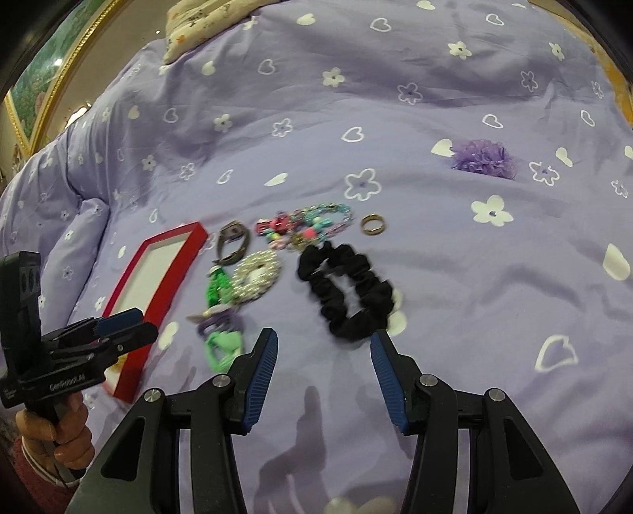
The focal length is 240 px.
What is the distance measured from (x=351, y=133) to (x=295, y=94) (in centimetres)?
15.9

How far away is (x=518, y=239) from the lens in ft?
0.517

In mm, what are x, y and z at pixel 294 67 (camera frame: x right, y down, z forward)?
(-54, -397, 350)

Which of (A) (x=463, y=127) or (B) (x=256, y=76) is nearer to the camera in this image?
(A) (x=463, y=127)

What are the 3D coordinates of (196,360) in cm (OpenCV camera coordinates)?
(-12.4, 8.8, 20.7)

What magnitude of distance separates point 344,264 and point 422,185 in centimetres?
12.9

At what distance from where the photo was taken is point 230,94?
39.0cm

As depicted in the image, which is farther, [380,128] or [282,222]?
[380,128]

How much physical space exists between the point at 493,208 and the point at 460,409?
20.1 cm

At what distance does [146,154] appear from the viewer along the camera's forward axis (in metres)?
0.448

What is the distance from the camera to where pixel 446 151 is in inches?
10.61

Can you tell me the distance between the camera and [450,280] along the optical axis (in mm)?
168

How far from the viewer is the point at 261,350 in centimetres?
9.7

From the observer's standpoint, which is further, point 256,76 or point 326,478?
point 256,76

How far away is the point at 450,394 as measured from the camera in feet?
0.216

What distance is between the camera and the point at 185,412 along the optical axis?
63mm

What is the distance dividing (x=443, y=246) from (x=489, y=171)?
4.43 inches
